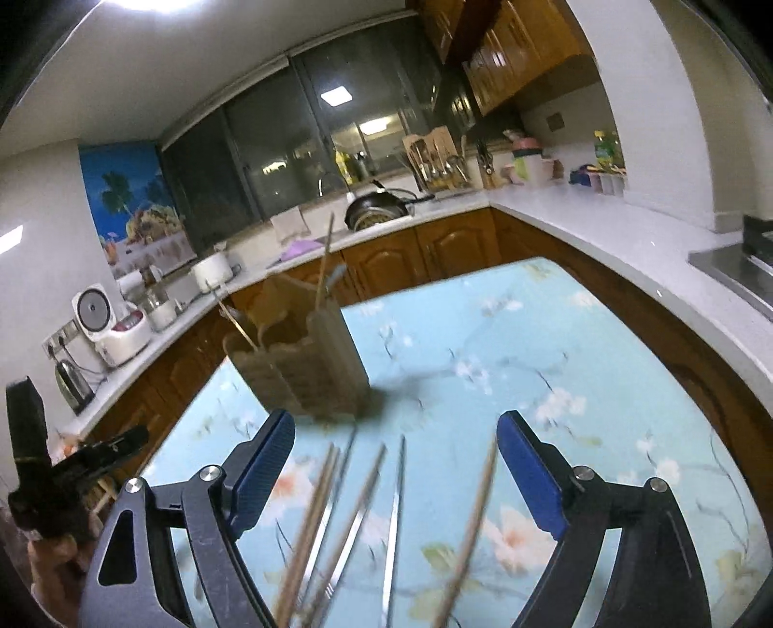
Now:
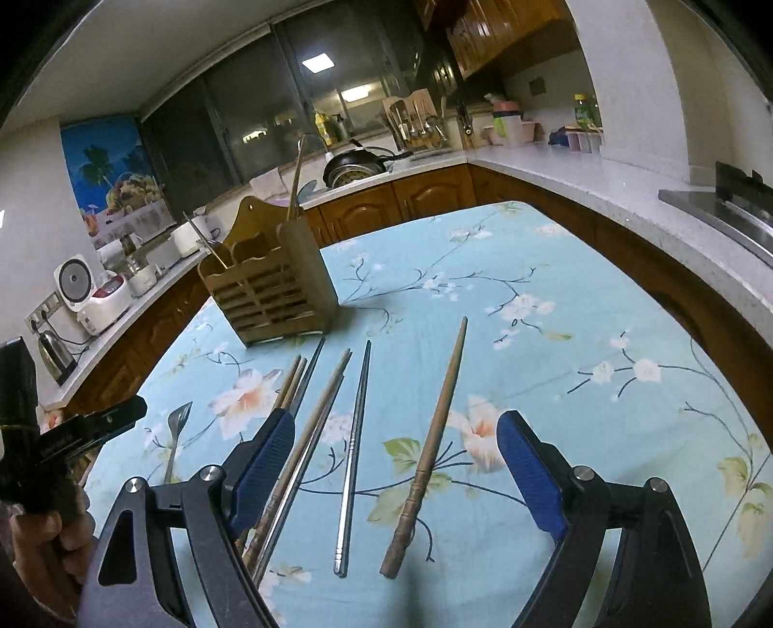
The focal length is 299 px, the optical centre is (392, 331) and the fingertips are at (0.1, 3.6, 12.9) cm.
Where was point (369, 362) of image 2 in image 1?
[404, 461]
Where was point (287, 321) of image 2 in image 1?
[318, 406]
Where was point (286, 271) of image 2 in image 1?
[317, 361]
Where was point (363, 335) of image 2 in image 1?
[396, 427]
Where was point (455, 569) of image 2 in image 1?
out of view
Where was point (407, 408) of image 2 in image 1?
[443, 513]
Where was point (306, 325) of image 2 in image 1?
[337, 410]
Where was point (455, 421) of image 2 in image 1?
[488, 531]
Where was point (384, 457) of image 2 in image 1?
[421, 561]
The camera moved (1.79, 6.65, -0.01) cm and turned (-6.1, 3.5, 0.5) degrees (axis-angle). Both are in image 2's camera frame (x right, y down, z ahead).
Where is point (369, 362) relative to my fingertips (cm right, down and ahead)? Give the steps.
Same point in image 1: (404, 461)
Lens distortion: too large to triangulate
Depth ≈ 28.0 cm
Right of the camera = (x − centre x) × depth / focal length = (369 − 392) × 28.0 / 299 = -2.2 cm
Down from the camera = (y − centre y) × depth / focal length = (362 − 331) × 28.0 / 299 = 2.9 cm
From the fingertips = (right, down, depth) − fingertips = (-2.2, 2.9, 28.0) − (0.1, 3.6, 12.9) = (-2.3, -0.7, 15.1) cm
Would closing now pinch that exact spot? no
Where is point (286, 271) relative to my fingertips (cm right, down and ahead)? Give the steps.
Same point in image 1: (317, 361)
Lens distortion: too large to triangulate
Depth ≈ 30.7 cm
Right of the camera ≈ -11.5 cm
Down from the camera ≈ -6.5 cm
From the fingertips = (right, down, depth) − fingertips = (-11.5, -6.5, 30.7) − (0.1, 3.6, 12.9) = (-11.6, -10.1, 17.8) cm
Would closing now pinch that exact spot? no
